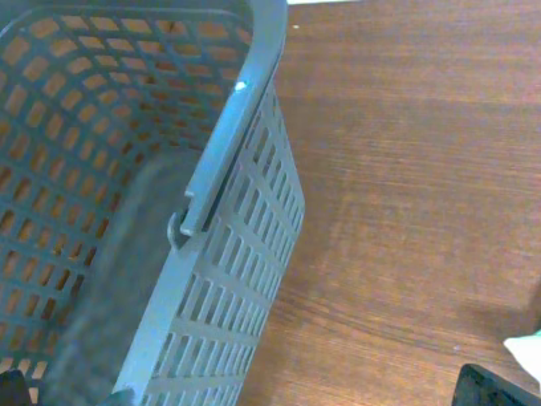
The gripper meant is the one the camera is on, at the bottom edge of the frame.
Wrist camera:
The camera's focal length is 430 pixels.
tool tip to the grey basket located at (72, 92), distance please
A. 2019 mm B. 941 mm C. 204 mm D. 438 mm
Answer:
D
